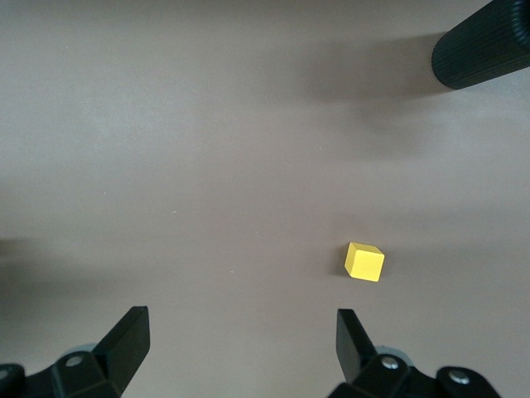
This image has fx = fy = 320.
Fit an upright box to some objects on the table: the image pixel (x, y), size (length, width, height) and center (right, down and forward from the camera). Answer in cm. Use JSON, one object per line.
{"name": "yellow cube", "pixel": [365, 262], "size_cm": [5.7, 5.2, 4.7], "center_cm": [17.0, 10.6, 55.8]}

